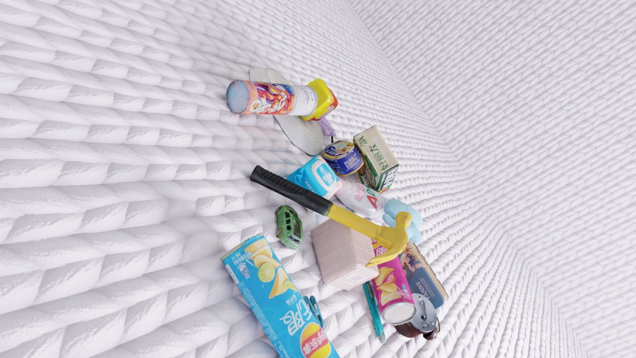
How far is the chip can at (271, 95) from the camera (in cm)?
97.1
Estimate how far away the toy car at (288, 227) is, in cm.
80.1
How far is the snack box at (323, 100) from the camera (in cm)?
109.9
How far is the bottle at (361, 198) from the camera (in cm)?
109.2
